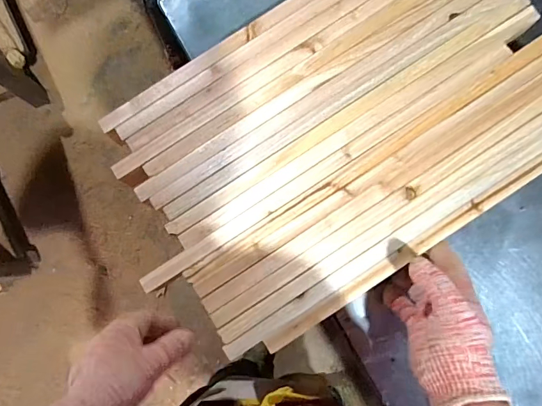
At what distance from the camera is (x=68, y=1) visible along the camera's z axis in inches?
52.48

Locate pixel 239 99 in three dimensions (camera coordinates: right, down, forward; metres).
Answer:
(-0.040, -0.124, 0.490)

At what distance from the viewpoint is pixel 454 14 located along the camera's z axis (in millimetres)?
521

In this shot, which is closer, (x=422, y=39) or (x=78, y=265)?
(x=422, y=39)

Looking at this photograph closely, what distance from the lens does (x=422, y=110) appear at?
501 mm

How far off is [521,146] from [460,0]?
0.193m

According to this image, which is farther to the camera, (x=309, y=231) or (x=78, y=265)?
(x=78, y=265)

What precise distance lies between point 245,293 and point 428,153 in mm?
268

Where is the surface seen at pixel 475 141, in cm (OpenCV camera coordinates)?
(23.7, -7.1, 50.2)

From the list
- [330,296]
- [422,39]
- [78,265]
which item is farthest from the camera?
[78,265]

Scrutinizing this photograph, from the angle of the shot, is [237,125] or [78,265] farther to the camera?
[78,265]

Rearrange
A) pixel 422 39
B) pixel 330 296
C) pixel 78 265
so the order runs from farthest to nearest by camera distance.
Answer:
1. pixel 78 265
2. pixel 422 39
3. pixel 330 296

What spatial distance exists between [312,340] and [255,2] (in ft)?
3.263

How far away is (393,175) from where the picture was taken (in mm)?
489

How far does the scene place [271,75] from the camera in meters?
0.496

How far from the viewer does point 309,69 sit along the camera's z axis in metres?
0.500

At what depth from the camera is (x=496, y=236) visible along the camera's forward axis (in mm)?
548

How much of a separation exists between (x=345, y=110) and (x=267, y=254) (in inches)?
7.61

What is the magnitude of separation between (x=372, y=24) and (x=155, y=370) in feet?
1.515

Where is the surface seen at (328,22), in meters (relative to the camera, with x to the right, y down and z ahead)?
(0.067, -0.219, 0.508)

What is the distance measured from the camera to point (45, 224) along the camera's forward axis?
124.7cm

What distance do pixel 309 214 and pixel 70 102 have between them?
1.140 meters

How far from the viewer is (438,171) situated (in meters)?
0.495
